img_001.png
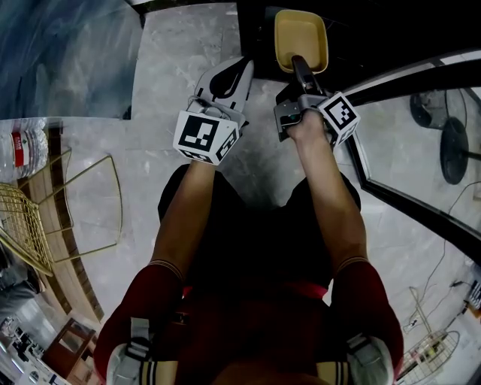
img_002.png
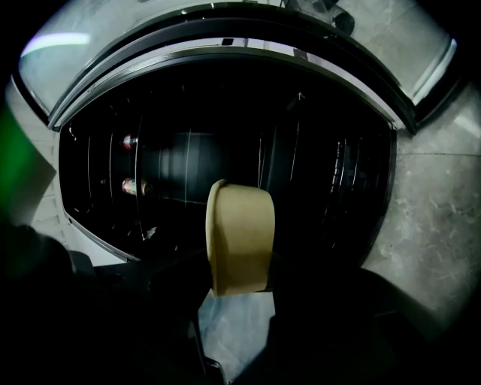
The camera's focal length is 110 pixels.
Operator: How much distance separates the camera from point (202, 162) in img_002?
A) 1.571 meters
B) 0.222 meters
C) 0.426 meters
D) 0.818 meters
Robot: C) 0.426 meters
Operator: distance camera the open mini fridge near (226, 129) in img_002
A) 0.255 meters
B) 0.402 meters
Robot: B) 0.402 meters
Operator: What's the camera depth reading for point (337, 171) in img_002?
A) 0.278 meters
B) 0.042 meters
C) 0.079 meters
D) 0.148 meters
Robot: A) 0.278 meters
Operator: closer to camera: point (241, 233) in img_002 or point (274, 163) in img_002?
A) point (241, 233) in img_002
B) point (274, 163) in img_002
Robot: A) point (241, 233) in img_002
